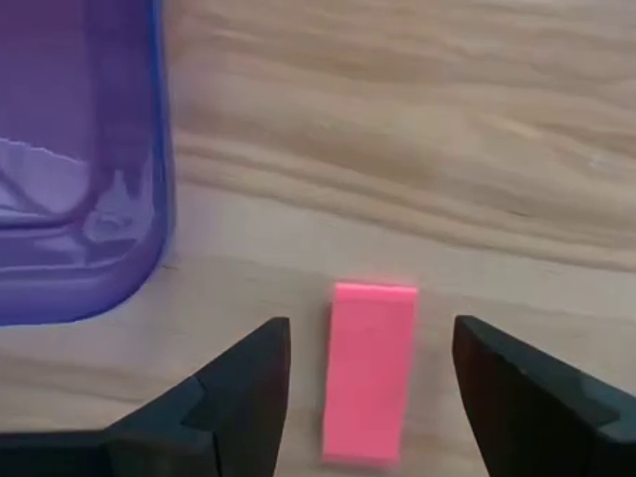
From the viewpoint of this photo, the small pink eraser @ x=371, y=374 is 115 mm away.
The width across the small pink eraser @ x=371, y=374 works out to 20 mm.
